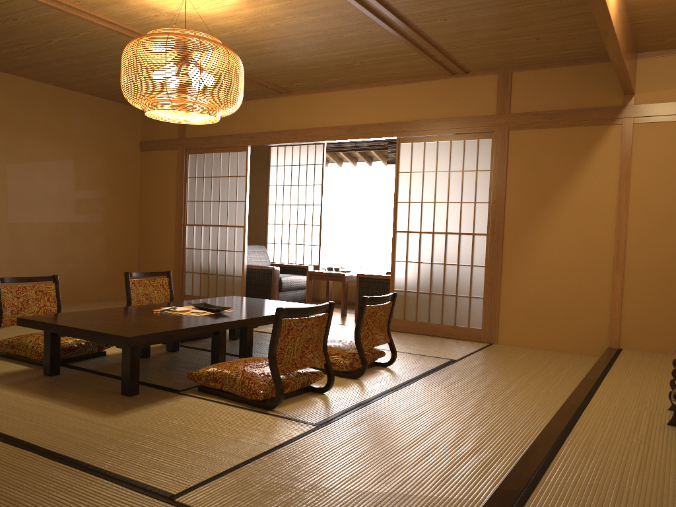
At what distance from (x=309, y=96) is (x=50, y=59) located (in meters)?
2.56

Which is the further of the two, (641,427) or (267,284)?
(267,284)

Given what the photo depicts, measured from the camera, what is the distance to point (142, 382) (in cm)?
352

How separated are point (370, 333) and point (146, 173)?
4915mm

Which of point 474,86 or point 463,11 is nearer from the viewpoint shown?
point 463,11

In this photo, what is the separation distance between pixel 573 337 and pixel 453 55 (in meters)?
2.62

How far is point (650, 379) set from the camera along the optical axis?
3.74 meters

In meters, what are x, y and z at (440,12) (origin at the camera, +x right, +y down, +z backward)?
(0.71, -1.75, -4.06)

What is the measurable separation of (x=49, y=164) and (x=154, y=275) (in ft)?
7.91

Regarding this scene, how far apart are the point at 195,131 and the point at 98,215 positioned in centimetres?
159

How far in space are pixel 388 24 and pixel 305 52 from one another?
100 centimetres

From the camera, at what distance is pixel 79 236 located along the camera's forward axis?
7.01m

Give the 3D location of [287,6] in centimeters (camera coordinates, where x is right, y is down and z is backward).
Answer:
(-35, -179, -405)

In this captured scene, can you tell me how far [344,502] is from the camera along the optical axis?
2.03 m

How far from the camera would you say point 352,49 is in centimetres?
493

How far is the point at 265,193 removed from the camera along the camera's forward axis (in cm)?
879

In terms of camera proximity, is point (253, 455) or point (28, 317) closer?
point (253, 455)

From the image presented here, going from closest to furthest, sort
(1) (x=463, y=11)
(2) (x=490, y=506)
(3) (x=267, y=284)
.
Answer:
(2) (x=490, y=506) → (1) (x=463, y=11) → (3) (x=267, y=284)

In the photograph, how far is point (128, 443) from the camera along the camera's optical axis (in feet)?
8.22

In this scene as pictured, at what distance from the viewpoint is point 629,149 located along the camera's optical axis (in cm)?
477

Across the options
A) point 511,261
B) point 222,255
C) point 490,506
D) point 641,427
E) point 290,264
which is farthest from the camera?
point 222,255

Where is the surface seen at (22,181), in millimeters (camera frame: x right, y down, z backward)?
(-3431, -907, -6371)

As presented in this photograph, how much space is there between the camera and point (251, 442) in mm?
2579
